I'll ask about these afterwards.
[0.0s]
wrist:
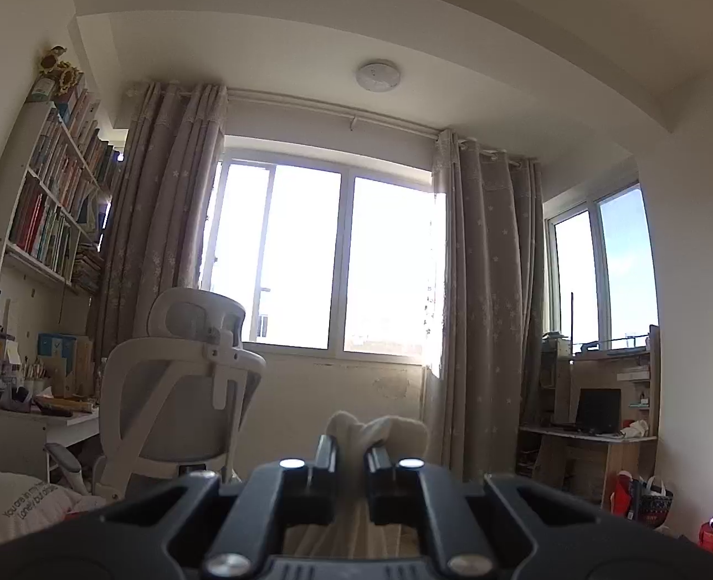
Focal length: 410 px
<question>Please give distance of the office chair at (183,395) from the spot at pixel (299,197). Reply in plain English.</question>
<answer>Going straight from the office chair at (183,395) to the spot at pixel (299,197) covers 5.9 feet.</answer>
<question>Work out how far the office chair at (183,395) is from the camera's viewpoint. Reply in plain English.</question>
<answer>The distance between the lens and the office chair at (183,395) is 3.0 feet.</answer>
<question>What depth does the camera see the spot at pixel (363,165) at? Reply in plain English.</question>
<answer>In this image, the depth of the spot at pixel (363,165) is roughly 8.6 feet.</answer>
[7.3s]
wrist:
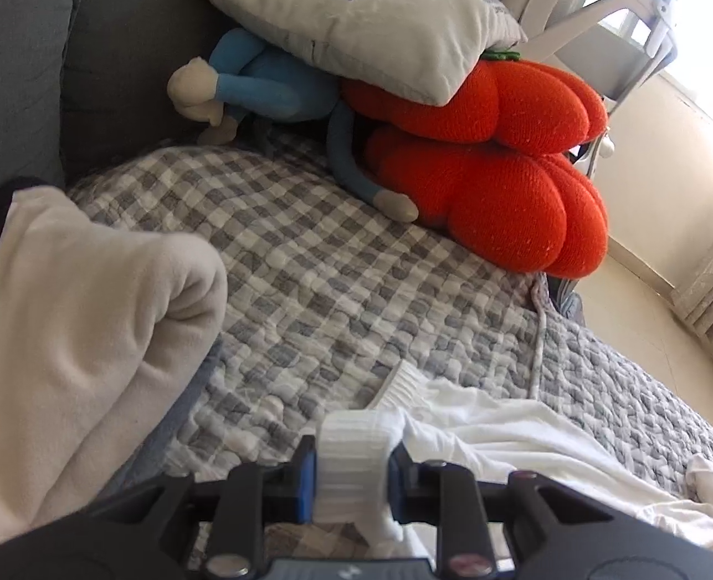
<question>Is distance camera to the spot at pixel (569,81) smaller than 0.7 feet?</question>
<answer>no</answer>
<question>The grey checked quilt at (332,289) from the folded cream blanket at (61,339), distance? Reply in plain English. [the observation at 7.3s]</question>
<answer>The grey checked quilt at (332,289) and the folded cream blanket at (61,339) are 0.7 feet apart.</answer>
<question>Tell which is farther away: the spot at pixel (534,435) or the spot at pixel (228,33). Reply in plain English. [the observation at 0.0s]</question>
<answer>Measured from the camera, the farther of the spot at pixel (534,435) and the spot at pixel (228,33) is the spot at pixel (534,435).</answer>
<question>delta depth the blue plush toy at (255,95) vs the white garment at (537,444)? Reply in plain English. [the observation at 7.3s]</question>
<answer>Seen from the camera, the blue plush toy at (255,95) lies further off than the white garment at (537,444) by about 0.4 feet.</answer>
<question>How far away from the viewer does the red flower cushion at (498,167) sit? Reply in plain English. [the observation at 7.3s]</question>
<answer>The picture puts the red flower cushion at (498,167) at a depth of 1.5 feet.</answer>
